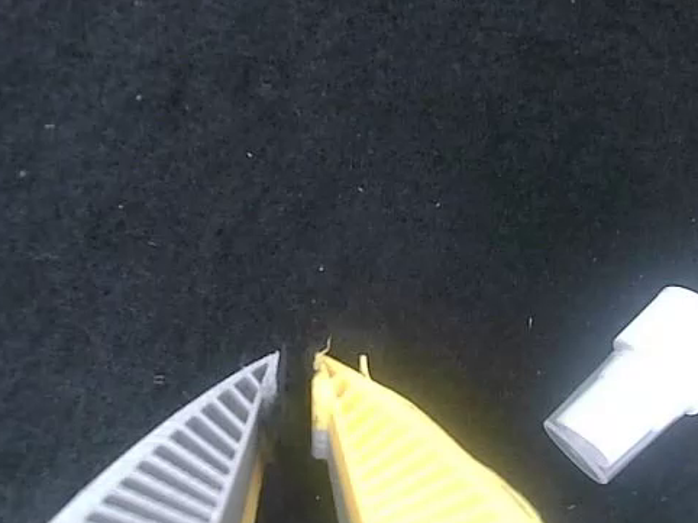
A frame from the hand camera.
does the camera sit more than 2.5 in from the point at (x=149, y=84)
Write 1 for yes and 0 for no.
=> 1
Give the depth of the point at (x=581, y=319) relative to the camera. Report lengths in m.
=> Roughly 0.144 m.
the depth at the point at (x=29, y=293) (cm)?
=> Roughly 12.6 cm.
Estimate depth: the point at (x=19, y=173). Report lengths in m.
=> Roughly 0.128 m.
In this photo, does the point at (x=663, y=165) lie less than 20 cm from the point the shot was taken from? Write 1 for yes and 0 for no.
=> 1
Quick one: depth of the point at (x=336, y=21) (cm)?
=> Roughly 14.1 cm.
